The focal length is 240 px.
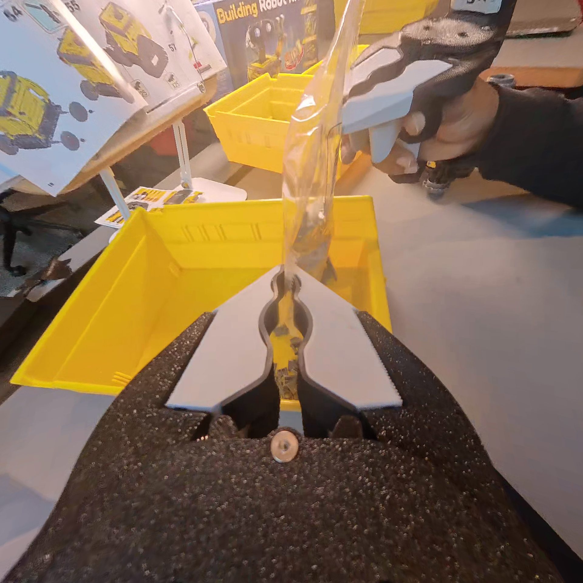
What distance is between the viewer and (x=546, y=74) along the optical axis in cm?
49.7

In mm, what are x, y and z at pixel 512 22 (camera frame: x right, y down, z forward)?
(589, -718, 652)

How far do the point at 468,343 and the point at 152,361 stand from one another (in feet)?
0.975

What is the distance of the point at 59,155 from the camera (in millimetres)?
235

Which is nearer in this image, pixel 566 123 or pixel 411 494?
pixel 411 494

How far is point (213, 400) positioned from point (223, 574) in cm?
3.3

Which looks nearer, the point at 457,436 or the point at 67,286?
the point at 457,436

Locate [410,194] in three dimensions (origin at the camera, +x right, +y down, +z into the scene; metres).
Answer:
(0.201, -0.165, 0.414)

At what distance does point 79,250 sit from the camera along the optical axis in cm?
43.4

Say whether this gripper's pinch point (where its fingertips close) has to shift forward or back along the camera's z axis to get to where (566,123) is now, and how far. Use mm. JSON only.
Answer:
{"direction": "forward", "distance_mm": 96}

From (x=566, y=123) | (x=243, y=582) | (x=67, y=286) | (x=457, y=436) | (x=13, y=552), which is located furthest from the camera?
(x=67, y=286)

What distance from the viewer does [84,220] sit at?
173.9 cm

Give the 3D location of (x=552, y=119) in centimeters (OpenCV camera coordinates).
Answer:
(26.2, -17.3, 24.6)

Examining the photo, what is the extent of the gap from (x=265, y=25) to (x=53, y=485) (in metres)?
0.819

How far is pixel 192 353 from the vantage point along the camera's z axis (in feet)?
0.258

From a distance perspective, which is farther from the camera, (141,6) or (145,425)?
(141,6)

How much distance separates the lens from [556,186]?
293 millimetres

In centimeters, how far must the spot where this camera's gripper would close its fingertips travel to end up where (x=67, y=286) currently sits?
42.5

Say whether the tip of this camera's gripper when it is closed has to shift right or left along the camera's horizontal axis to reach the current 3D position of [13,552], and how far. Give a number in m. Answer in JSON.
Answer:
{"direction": "left", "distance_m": 0.232}

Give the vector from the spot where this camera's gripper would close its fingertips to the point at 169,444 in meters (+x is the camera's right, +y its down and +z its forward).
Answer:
(-0.028, 0.049, -0.097)

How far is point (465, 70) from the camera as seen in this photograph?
6.57 inches

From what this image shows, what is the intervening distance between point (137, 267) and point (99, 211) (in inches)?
79.30

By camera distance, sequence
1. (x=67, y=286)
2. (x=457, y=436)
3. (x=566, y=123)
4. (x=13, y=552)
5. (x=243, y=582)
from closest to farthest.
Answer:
(x=243, y=582)
(x=457, y=436)
(x=13, y=552)
(x=566, y=123)
(x=67, y=286)

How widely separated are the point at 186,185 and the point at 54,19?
0.255 m

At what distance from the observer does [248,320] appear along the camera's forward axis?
0.093 meters

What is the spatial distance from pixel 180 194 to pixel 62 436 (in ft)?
1.335

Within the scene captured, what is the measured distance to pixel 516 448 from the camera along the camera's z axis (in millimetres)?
205
